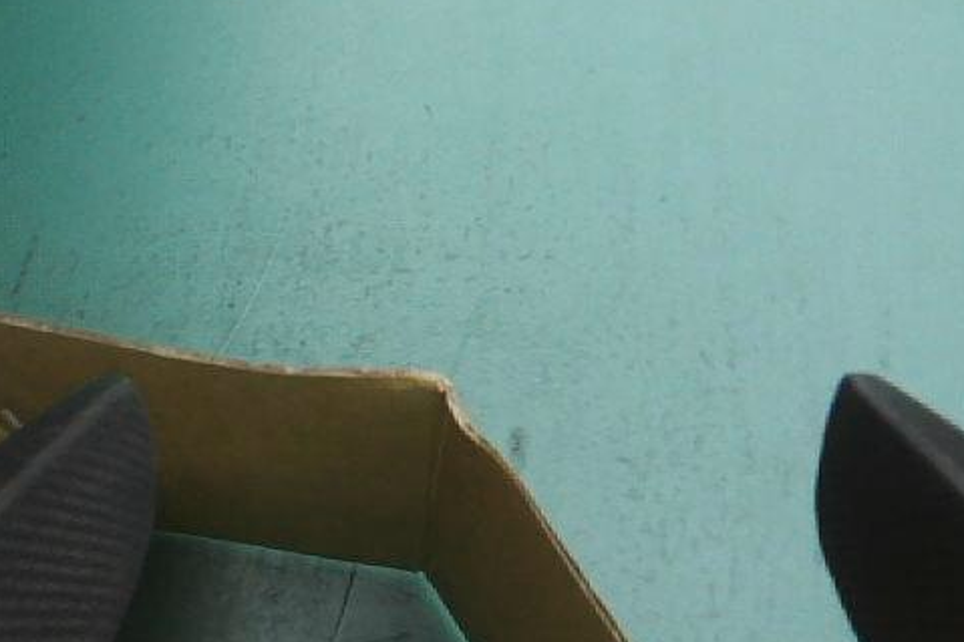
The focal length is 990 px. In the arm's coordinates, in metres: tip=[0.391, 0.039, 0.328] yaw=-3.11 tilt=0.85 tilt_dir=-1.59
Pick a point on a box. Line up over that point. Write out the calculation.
Box: pixel (347, 463)
Where the gripper would land: (419, 619)
Offset right in the picture ≈ -0.024 m
Offset up in the picture ≈ 0.032 m
Picture right, in the arm's axes = (cos(yaw), sin(yaw)) = (cos(-3.11), sin(-3.11)) = (-1.000, -0.032)
Picture up, in the arm's axes = (-sin(yaw), cos(yaw)) = (0.032, -1.000)
Move = offset right * picture right + offset up * picture up = -0.024 * (-1.000, -0.032) + 0.032 * (0.032, -1.000) = (0.025, -0.031) m
Goal = tip + move = (0.391, 0.039) + (0.025, -0.031) = (0.416, 0.008) m
Distance to move = sqrt(0.025^2 + (-0.031)^2) = 0.040 m
Lined up before the move (within 0.02 m)? 0.040 >= 0.02, so no
